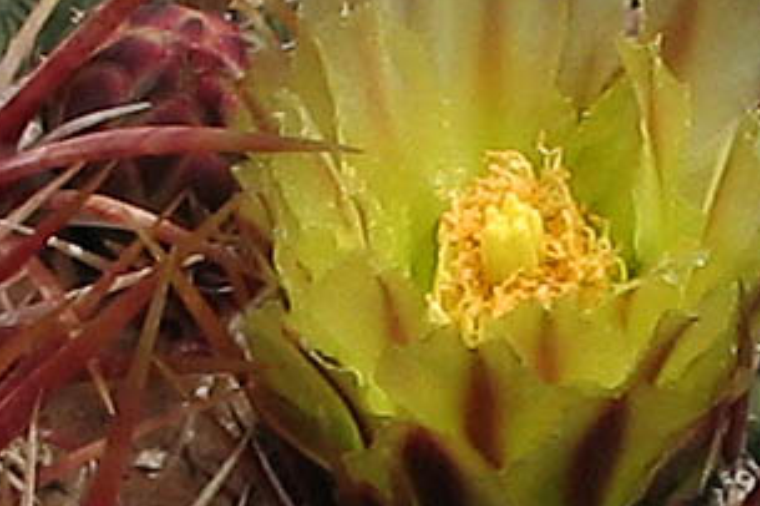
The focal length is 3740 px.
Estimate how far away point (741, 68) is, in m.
0.345
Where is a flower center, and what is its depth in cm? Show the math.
Pixel: (517, 245)
Edges: (429, 300), (579, 205)
Apparent size = sqrt((579 - 429)**2 + (300 - 205)**2) = 178 px
Real size ~ 1.6 cm
Distance from the camera = focal length * real size / apparent size = 3740 * 1.6 / 178 = 33.6 cm
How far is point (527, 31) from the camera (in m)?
0.346
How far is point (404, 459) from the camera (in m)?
0.332
